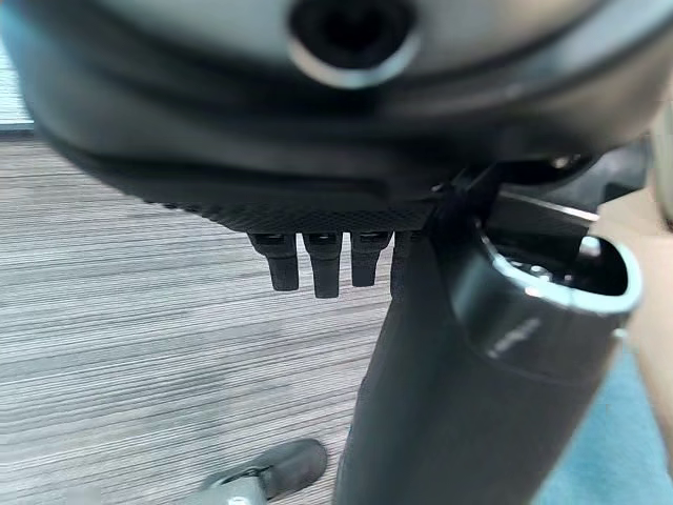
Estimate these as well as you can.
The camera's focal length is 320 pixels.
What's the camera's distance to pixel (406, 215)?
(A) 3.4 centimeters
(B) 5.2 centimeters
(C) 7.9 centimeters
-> C
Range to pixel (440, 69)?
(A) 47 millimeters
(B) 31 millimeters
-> A
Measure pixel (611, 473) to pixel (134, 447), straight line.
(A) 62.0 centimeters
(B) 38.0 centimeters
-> A
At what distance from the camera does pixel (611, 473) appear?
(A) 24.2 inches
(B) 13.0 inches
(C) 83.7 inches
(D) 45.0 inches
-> B
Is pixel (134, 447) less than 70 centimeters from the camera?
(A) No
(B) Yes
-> B
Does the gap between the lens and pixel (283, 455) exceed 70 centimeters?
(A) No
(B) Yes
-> A
